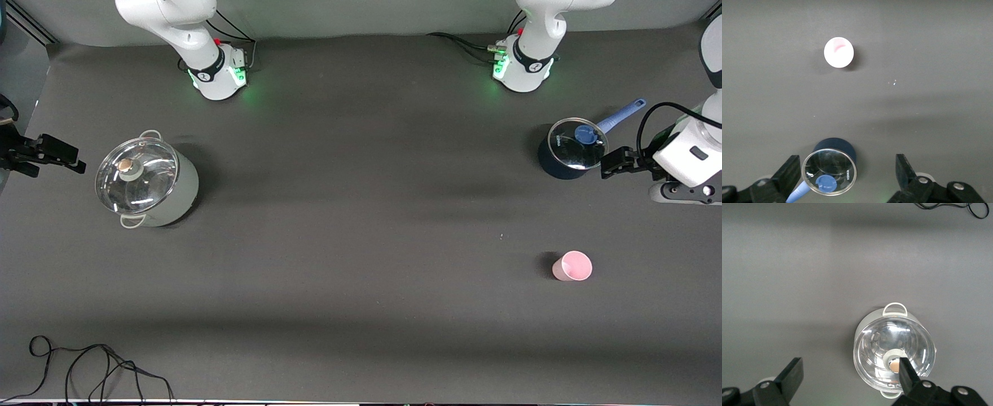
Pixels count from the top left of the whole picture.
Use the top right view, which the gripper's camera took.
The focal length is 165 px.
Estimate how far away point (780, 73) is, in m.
0.517
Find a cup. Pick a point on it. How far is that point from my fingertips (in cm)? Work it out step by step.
Where the fingertips would meet: pixel (848, 165), depth ≈ 16.4 cm
Cup: pixel (838, 53), depth ≈ 48.1 cm
Forward = object depth - fingertip depth = 48.1 - 16.4 = 31.7 cm
Right of the fingertips ≈ -4.9 cm
Down from the fingertips ≈ -20.8 cm
Distance = √(forward² + right² + down²) = √(31.7² + (-4.9)² + (-20.8)²) = 38.2 cm
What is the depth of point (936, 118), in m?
0.547
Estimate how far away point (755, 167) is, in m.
0.609
